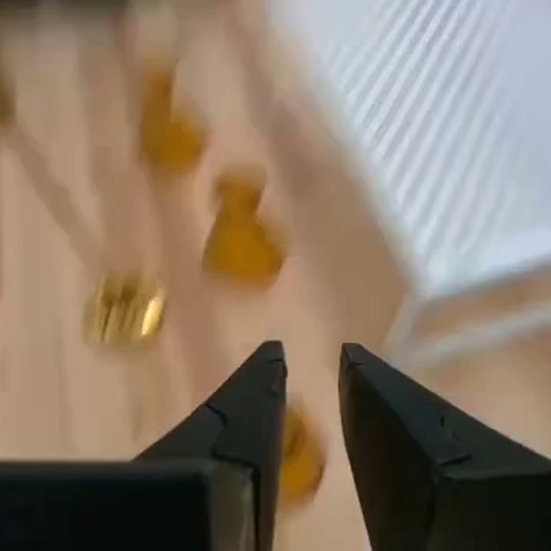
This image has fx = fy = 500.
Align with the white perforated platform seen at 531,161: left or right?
right
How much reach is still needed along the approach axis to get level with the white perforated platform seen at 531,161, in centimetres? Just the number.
20.3
